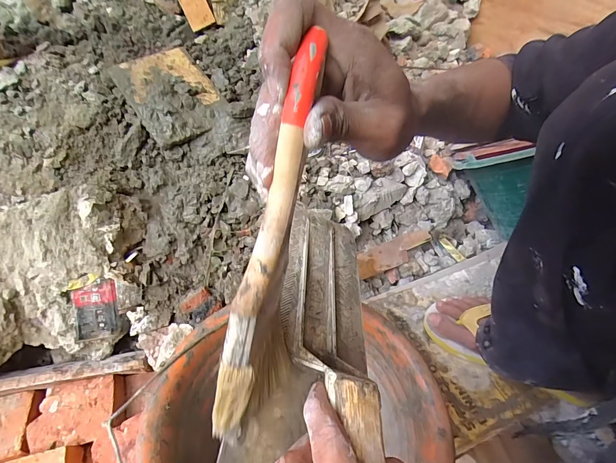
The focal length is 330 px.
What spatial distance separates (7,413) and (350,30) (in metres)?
0.614

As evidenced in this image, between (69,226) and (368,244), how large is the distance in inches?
18.96

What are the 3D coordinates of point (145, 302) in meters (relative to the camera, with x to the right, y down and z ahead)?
(-0.250, 0.109, 0.505)

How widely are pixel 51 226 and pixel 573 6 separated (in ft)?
3.156

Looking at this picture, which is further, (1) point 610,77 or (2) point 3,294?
(2) point 3,294

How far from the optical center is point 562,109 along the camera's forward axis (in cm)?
23.1

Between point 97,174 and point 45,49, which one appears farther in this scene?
point 45,49

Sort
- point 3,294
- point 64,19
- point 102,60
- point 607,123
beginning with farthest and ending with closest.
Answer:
1. point 64,19
2. point 102,60
3. point 3,294
4. point 607,123

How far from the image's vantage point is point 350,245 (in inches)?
13.00

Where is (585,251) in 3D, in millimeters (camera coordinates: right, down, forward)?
(197, 14, 234)

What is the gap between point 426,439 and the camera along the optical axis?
10.60 inches

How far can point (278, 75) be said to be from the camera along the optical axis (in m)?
0.140

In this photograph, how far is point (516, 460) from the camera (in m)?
0.385

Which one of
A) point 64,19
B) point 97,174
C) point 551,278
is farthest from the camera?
point 64,19

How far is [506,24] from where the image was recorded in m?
0.730

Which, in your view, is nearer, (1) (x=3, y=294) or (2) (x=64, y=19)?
(1) (x=3, y=294)

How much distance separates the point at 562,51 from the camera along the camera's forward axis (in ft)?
0.911

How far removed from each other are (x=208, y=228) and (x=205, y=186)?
0.073m

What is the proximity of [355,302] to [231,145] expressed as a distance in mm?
382

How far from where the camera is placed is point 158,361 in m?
0.466

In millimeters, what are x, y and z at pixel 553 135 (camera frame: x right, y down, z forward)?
(168, -66, 225)

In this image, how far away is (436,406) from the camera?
27.7 centimetres

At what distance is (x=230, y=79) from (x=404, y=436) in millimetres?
615
